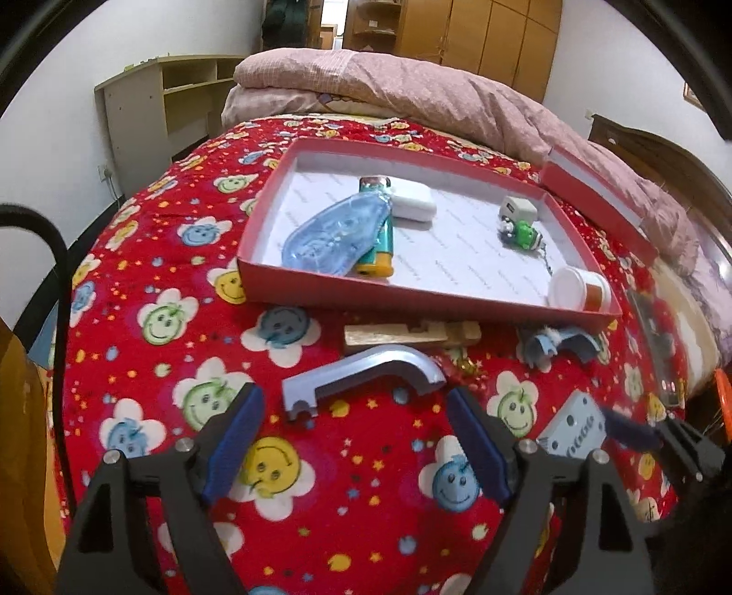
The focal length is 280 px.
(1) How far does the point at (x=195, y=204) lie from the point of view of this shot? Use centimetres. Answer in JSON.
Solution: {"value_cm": 19.6}
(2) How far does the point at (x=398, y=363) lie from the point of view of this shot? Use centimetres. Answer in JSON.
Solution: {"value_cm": 12.5}
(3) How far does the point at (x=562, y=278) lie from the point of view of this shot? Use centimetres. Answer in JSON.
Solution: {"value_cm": 16.4}
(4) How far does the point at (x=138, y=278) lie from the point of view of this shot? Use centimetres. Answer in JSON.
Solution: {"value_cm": 14.6}
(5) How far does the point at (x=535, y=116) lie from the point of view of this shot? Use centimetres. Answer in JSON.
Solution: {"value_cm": 54.8}
